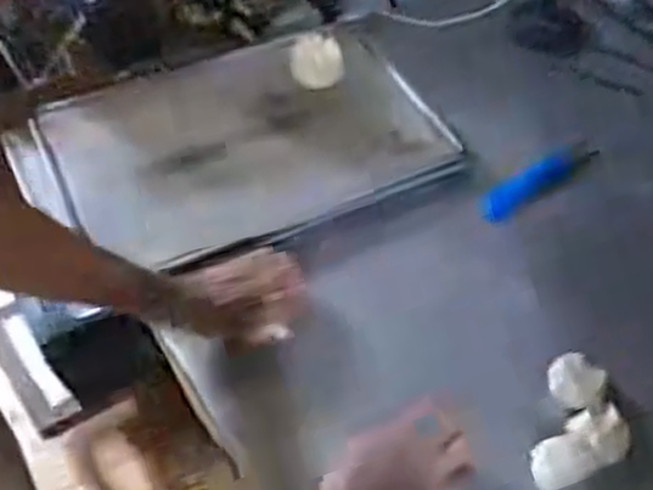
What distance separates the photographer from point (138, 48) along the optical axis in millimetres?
1272

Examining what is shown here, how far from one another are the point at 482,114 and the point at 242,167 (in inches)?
14.04

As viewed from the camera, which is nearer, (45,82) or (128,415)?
(45,82)

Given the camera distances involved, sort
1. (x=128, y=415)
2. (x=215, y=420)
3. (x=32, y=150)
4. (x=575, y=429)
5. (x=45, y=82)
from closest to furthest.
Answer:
(x=575, y=429), (x=215, y=420), (x=32, y=150), (x=45, y=82), (x=128, y=415)

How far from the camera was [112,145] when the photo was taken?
3.645ft

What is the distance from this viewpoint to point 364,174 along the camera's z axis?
1108mm

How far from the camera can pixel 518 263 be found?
3.415 ft

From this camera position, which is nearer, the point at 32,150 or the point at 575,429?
the point at 575,429

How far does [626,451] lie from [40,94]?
92.5cm

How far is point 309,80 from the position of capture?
1.10 metres

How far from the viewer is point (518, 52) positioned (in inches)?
45.99

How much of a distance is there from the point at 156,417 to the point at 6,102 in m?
0.66

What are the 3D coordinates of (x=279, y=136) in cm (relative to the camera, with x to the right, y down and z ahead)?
(-5.6, -14.2, 112.4)

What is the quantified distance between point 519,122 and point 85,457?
1015mm

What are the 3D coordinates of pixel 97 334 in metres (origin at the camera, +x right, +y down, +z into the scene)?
(-0.399, 0.162, 1.625)

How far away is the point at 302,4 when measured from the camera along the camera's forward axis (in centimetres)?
126.3

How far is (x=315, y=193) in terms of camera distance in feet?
3.70

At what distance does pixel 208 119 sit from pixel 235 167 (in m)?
0.07

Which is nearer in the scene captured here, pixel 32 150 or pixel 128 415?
pixel 32 150

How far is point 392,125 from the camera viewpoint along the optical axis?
3.539 ft

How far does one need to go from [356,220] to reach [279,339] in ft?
0.94

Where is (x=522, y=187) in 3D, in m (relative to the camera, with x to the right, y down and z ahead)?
(0.245, -0.071, 1.017)

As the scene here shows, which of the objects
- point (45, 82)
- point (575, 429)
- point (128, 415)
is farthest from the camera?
point (128, 415)
